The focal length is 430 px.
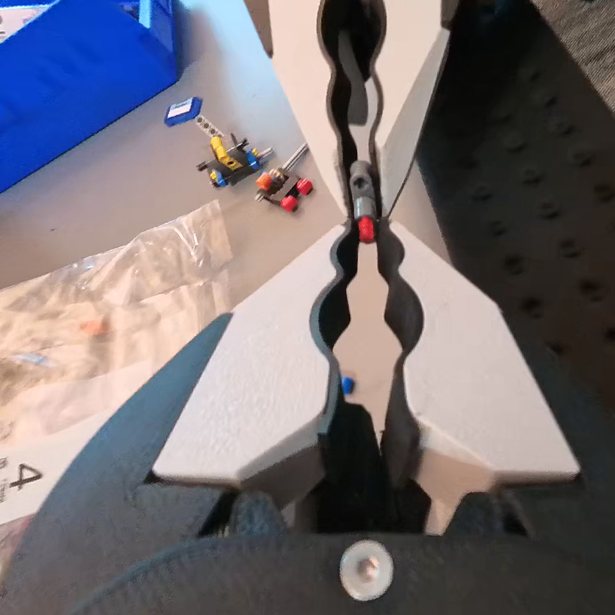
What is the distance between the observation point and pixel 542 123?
7.61 inches

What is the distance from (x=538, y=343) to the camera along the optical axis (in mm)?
81

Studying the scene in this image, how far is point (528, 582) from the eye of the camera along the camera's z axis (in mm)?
47

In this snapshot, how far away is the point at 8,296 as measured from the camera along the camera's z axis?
0.329 m

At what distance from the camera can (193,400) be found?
80 millimetres

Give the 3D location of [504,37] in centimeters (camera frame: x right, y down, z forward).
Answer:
(11.6, -15.9, 22.3)

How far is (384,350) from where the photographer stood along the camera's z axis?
0.719ft

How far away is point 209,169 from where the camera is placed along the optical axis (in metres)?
0.327

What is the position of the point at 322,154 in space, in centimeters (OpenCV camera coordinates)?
(0.6, -5.5, 14.8)

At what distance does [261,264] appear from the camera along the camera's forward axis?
28.4 cm

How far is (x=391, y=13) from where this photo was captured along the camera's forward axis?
13.1 cm

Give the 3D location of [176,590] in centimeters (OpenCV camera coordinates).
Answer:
(-1.4, 3.1, 5.3)

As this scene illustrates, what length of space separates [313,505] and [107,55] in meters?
0.402
